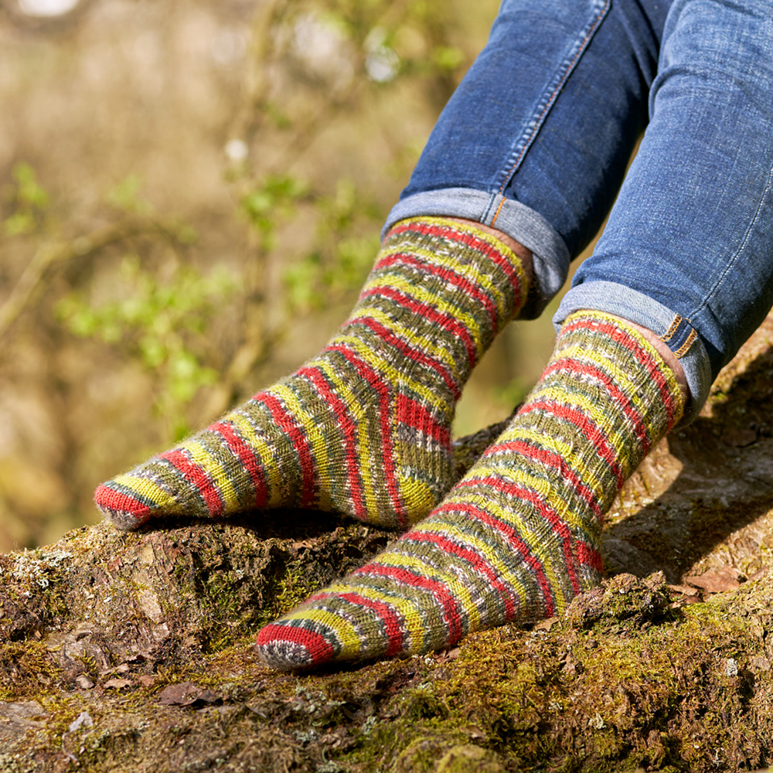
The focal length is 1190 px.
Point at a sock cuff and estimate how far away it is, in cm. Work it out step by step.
Location: (467, 254)
Edge pixels: (400, 220), (529, 288)
Apparent size = sqrt((529 - 400)^2 + (288 - 220)^2) = 146 px
True size: about 9.8 cm
Depth = focal length * true size / apparent size = 1190 * 9.8 / 146 = 79.9 cm
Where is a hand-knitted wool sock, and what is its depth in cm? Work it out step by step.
Location: (351, 396)
Edge pixels: (119, 526), (521, 263)
Apparent size = sqrt((521 - 119)^2 + (526 - 263)^2) = 480 px
True size: about 32.2 cm
Depth = focal length * true size / apparent size = 1190 * 32.2 / 480 = 79.8 cm
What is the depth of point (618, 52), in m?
0.85
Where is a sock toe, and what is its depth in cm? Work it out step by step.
Location: (292, 647)
Edge pixels: (255, 643), (333, 653)
Apparent size = sqrt((333 - 255)^2 + (653 - 643)^2) = 79 px
True size: about 4.2 cm
Depth = focal length * true size / apparent size = 1190 * 4.2 / 79 = 63.3 cm
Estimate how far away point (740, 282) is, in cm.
73.5
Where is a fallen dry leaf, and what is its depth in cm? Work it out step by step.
Location: (186, 695)
Edge pixels: (158, 695), (219, 696)
Apparent size = sqrt((219 - 158)^2 + (696 - 695)^2) = 61 px
True size: about 3.3 cm
Depth = focal length * true size / apparent size = 1190 * 3.3 / 61 = 64.4 cm
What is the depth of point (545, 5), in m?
0.85
